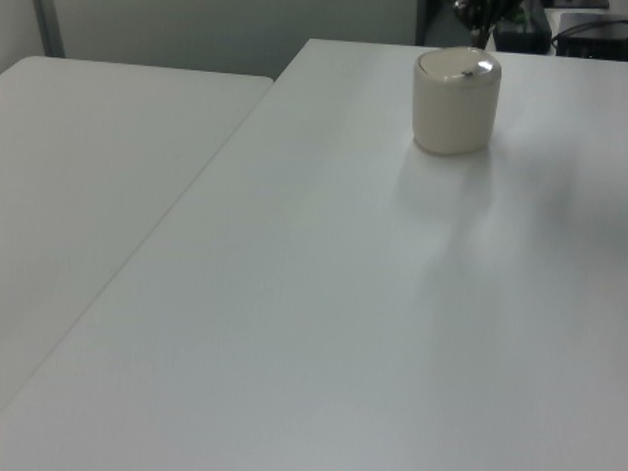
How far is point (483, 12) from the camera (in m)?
1.33
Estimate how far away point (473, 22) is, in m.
1.35
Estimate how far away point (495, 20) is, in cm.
136.3
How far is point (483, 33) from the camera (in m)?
1.38
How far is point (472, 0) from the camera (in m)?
1.31
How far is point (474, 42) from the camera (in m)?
1.39
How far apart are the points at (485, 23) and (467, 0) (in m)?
0.06
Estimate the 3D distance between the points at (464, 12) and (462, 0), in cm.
1.7
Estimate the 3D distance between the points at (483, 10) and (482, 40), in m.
0.07
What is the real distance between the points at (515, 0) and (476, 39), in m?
0.08
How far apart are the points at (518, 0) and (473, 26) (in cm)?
7.6
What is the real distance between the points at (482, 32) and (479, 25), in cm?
2.0
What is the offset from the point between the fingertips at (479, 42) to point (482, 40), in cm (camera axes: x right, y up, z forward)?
0.0, -0.2, -1.8
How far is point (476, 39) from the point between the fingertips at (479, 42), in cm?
2.1
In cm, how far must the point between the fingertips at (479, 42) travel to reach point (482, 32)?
3.5
